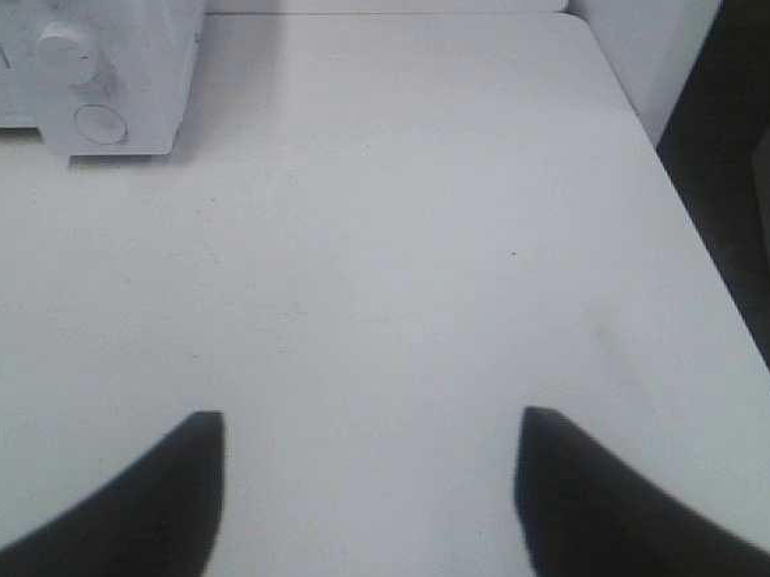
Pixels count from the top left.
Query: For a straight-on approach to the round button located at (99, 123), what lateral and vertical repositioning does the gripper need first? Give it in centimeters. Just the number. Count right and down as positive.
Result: -19, -1
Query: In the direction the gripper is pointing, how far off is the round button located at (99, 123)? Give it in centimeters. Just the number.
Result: 40
